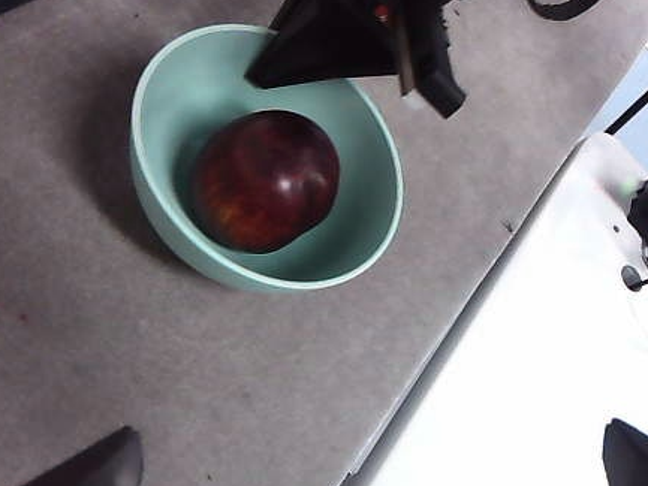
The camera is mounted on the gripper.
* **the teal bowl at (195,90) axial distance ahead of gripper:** 0.221 m
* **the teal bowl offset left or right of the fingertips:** 0.084 m to the left
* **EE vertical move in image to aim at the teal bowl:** Up
